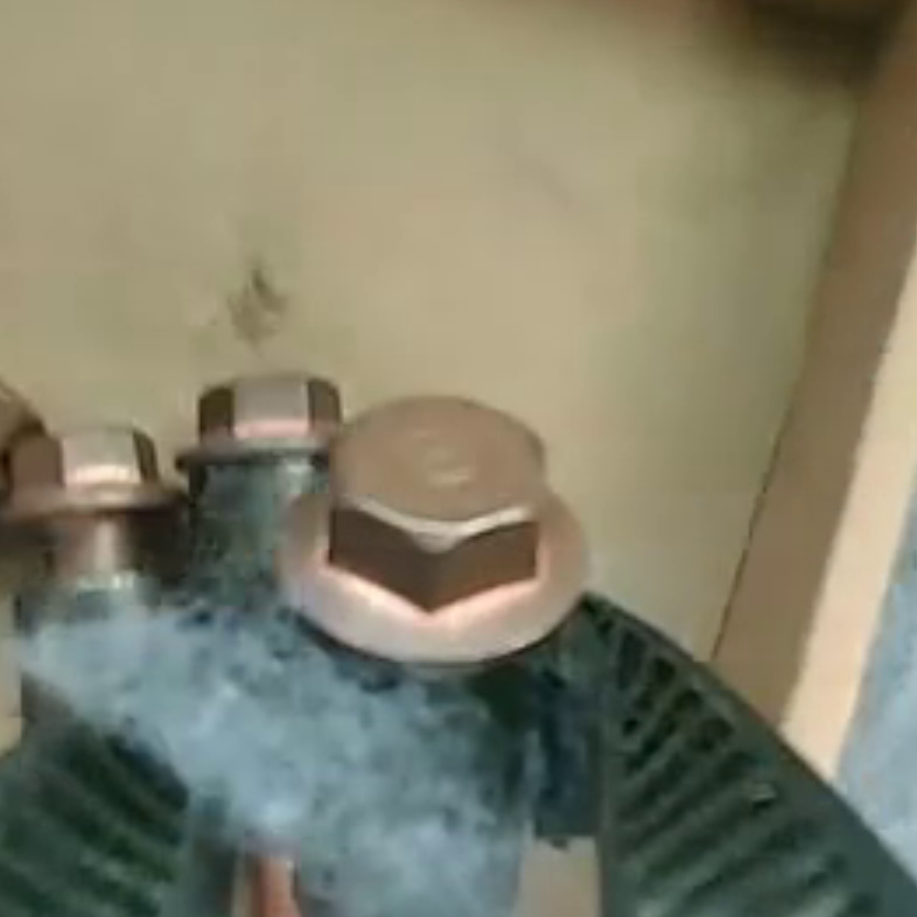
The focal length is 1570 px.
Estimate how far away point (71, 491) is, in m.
0.173
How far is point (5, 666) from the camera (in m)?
0.184
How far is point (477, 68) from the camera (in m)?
0.205
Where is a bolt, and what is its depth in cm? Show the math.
Position in the image: (435, 554)
Endpoints: (434, 397), (434, 663)
Span in pixels = 663 - 397 = 266 px
Physical span ≈ 1.9 cm
Depth = focal length × physical span / span in pixels = 1570 × 1.9 / 266 = 11.2 cm
